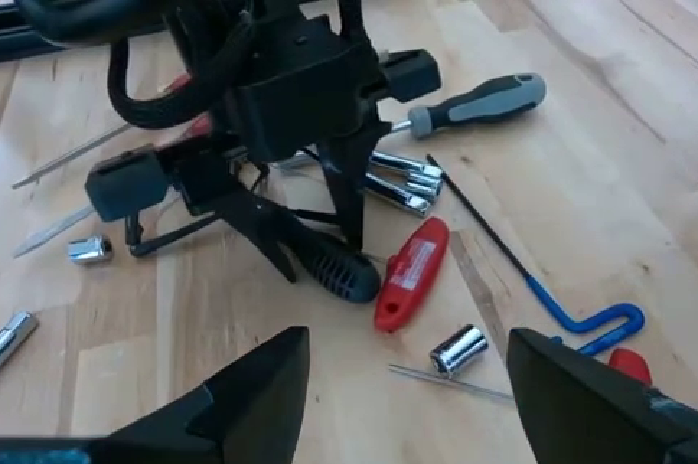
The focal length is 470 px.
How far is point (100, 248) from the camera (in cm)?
28.7
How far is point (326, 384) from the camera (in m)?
0.239
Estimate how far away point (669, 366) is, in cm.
23.4
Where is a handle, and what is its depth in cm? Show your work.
Location: (506, 95)
Opposite edges: (412, 128), (544, 84)
Span in the image = √((544 − 412)² + (128 − 84)²) = 139 px
True span ≈ 10.2 cm
Depth = focal length × true span / span in the image = 470 × 10.2 / 139 = 34.5 cm
